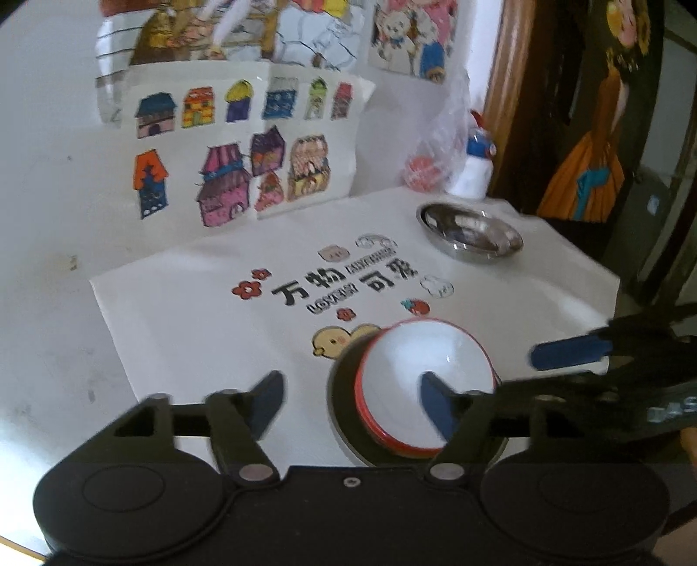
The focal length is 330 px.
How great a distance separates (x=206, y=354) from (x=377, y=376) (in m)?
0.153

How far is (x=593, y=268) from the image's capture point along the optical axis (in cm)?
50.8

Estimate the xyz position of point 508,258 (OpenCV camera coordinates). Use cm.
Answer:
(24.8, -6.5, 47.2)

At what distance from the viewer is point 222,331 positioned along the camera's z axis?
28.5 centimetres

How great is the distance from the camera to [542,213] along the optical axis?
37.34 inches

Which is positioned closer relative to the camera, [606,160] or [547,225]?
[547,225]

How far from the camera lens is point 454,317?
344mm

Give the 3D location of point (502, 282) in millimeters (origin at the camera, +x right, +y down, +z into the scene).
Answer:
(208, -25, 415)

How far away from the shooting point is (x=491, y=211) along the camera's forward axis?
0.622 m

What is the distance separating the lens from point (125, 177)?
0.281 meters

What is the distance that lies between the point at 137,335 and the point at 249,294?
12.6cm

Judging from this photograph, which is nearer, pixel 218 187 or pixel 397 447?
pixel 397 447

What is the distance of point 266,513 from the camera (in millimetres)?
48

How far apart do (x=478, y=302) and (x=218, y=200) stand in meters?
0.356

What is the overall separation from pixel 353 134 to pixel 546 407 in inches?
20.71

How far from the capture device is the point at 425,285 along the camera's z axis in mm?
384

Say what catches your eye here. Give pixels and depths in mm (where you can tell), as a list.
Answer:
- counter (48, 261)
- cloth (196, 314): 296 mm
- bowls (396, 385)
- plastic bag (440, 144): 568 mm

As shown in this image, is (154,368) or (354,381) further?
(154,368)
